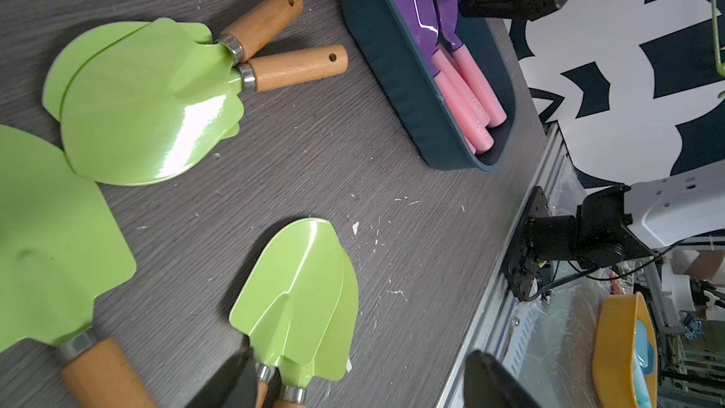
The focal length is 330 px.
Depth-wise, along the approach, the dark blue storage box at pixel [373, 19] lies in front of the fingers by 25.9 centimetres.
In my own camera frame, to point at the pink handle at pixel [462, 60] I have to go up.
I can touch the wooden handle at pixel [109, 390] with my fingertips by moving 11.3 centimetres to the left, 6.0 centimetres down and 3.5 centimetres forward.
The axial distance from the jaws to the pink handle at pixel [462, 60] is 33.1 centimetres.
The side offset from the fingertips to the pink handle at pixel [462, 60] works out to 12.3 centimetres to the right.
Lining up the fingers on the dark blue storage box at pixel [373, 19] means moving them 1.7 centimetres to the right and 7.9 centimetres up.
